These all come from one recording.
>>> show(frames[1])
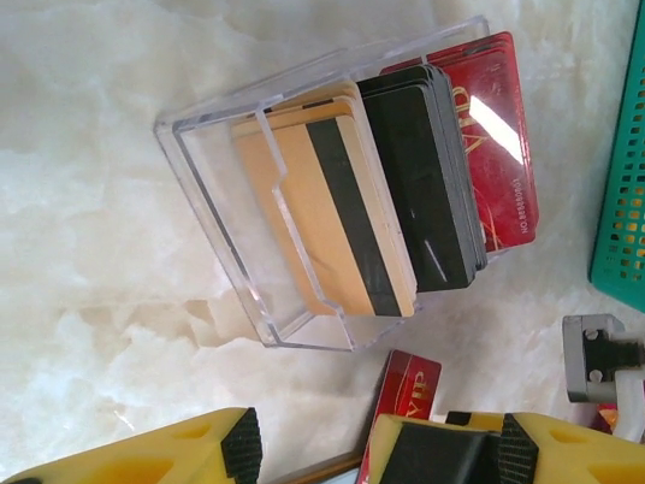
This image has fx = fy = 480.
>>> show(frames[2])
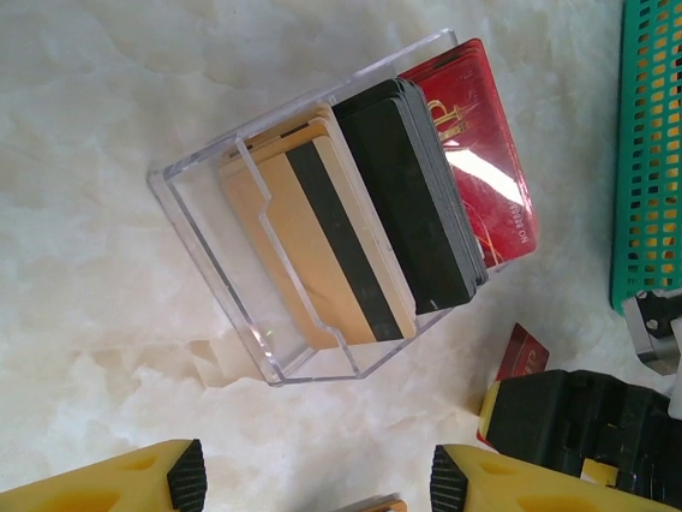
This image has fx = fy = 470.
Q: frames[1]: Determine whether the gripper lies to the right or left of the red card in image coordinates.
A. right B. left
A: B
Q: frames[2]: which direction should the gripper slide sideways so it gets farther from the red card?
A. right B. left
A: B
